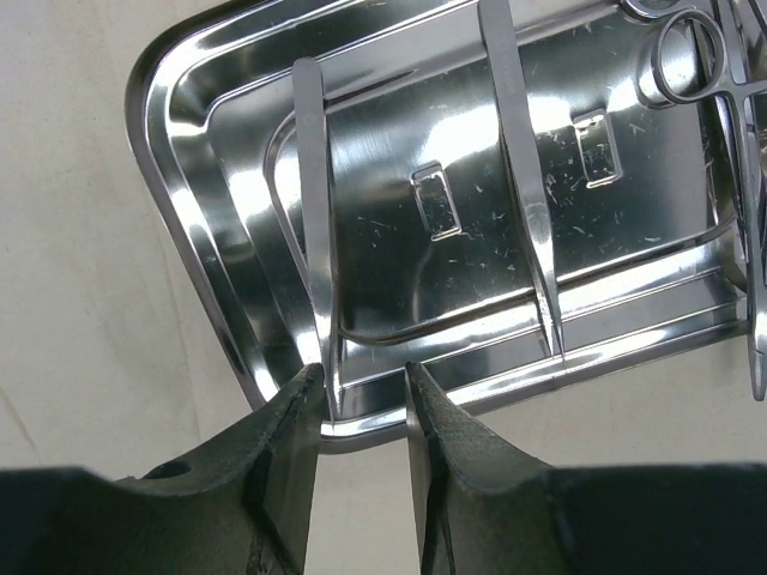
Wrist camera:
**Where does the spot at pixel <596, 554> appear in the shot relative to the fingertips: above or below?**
below

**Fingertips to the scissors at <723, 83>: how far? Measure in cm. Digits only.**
15.1

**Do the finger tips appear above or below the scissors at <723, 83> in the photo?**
below

